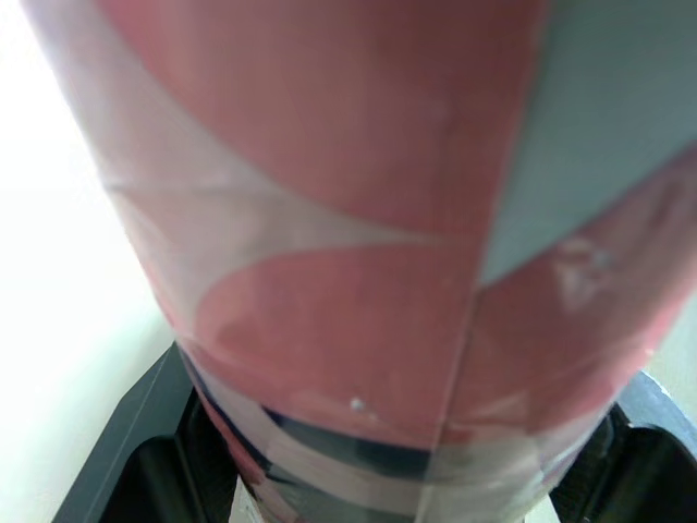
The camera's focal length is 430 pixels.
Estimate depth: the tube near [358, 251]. 45 millimeters
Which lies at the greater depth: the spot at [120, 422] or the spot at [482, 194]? the spot at [120, 422]
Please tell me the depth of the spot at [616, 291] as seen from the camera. 50 millimeters
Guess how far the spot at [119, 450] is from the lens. 59 millimeters
